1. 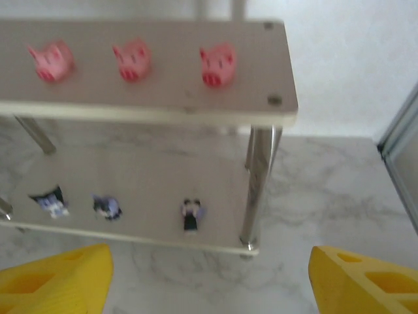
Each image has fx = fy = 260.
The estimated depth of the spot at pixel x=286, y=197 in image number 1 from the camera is 56.3 cm.
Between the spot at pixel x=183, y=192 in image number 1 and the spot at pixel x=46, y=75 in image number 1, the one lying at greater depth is the spot at pixel x=183, y=192 in image number 1.
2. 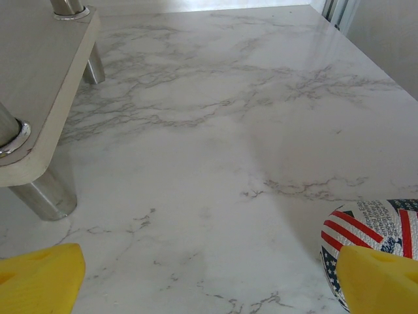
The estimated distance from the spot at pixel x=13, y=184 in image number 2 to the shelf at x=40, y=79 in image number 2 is 7.3 cm.
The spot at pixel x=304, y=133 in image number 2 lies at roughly 22.6 cm from the camera.
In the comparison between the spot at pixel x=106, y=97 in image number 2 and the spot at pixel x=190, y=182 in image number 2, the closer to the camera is the spot at pixel x=190, y=182 in image number 2.
